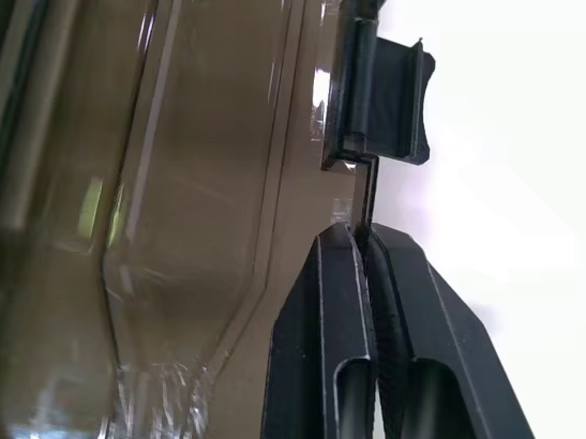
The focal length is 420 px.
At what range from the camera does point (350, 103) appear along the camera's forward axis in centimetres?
9.4

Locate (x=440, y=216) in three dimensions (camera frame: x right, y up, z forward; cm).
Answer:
(5.2, 0.1, 14.8)

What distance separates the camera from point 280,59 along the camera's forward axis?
0.128m

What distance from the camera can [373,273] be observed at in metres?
0.075

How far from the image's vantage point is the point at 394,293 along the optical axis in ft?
0.222

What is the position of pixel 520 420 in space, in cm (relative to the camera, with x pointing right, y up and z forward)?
(3.0, -2.7, 5.6)

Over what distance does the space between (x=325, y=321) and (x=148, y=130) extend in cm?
7.9

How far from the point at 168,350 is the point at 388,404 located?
6.7 centimetres

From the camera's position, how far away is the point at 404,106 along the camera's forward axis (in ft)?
0.323

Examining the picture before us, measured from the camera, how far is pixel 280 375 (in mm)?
60

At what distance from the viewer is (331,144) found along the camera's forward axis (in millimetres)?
93

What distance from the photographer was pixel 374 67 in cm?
9.8

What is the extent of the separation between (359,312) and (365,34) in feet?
0.219

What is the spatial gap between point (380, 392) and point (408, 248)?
0.027 metres

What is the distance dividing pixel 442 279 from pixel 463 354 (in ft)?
0.050

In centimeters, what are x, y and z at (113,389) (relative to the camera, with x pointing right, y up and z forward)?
(-4.5, -4.3, 10.6)

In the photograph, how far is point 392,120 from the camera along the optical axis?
96 millimetres
